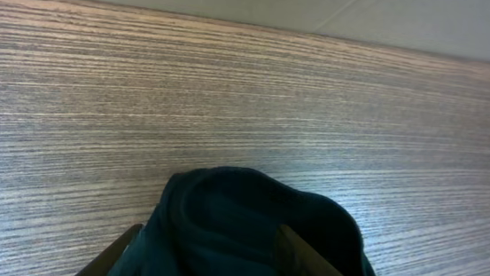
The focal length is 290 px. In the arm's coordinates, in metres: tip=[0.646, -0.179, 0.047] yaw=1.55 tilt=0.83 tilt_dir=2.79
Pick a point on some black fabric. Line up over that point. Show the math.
Black fabric: pixel (199, 252)
Going straight down, the gripper lands at: (179, 235)
Error right in the picture ≈ 0.011 m
Error up in the picture ≈ -0.007 m
Picture right, in the arm's axes = (cos(yaw), sin(yaw)) = (cos(1.55), sin(1.55)) = (0.021, 1.000)
Picture up, in the arm's axes = (-sin(yaw), cos(yaw)) = (-1.000, 0.021)
Move = error right × picture right + error up × picture up = 0.011 × (0.021, 1.000) + (-0.007) × (-1.000, 0.021) = (0.007, 0.011) m
Target = tip + move = (0.646, -0.179) + (0.007, 0.011) = (0.653, -0.168) m
Length of the move = √(0.007² + 0.011²) = 0.013 m
Lined up to begin with (within 0.02 m)? 0.013 < 0.02, so yes
